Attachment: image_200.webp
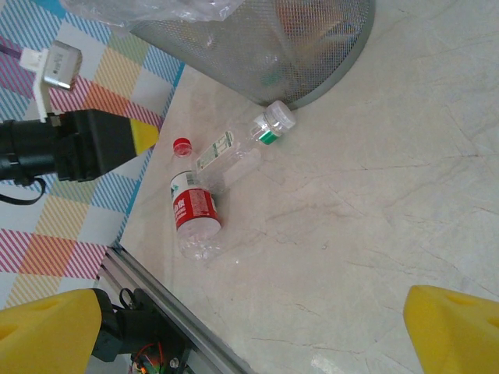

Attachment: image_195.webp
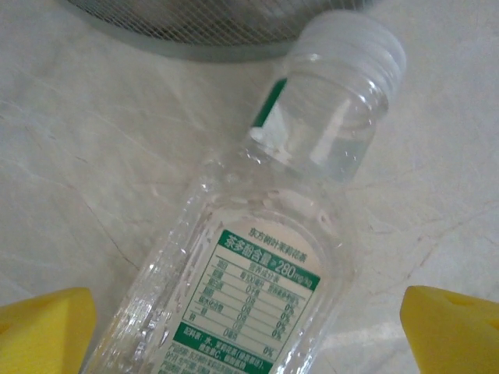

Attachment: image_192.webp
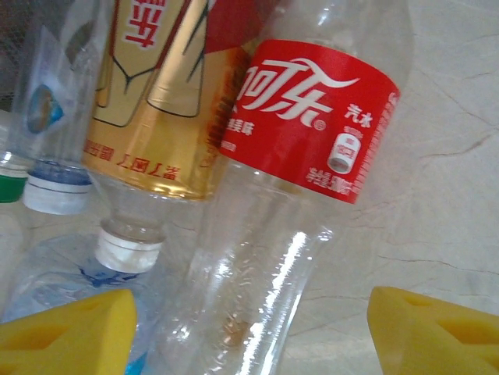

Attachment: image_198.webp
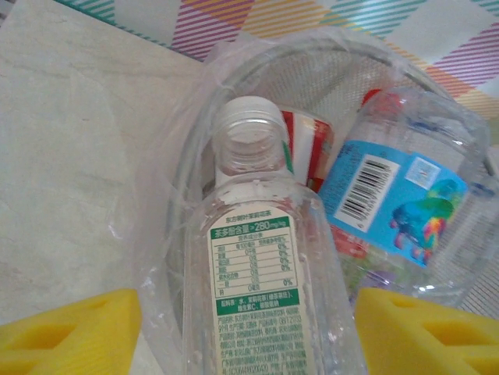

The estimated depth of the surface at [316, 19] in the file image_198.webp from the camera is 15.6 inches.
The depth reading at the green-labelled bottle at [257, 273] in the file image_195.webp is 5.4 inches.
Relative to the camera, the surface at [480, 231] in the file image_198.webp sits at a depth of 9.6 inches.
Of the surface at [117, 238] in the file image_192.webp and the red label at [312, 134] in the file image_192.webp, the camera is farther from the surface at [117, 238] in the file image_192.webp.
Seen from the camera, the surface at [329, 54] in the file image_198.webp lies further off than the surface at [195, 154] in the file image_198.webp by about 2.0 inches.
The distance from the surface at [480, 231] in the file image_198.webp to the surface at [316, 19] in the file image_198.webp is 12.3 inches.
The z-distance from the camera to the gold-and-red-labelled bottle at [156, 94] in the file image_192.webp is 4.6 inches.
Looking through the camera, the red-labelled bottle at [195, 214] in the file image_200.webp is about 16.7 inches away.
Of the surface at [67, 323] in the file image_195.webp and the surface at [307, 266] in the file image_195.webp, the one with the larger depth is the surface at [307, 266] in the file image_195.webp.
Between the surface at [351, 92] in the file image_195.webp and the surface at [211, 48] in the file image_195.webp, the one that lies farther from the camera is the surface at [211, 48] in the file image_195.webp.
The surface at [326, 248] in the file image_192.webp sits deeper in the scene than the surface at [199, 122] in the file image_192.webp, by 1.4 inches.
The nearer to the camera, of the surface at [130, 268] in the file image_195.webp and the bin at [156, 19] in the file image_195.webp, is the bin at [156, 19] in the file image_195.webp.
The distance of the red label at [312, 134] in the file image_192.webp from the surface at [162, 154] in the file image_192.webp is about 2.3 inches.
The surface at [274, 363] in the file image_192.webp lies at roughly 6.6 inches from the camera.
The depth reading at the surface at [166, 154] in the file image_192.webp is 4.8 inches.
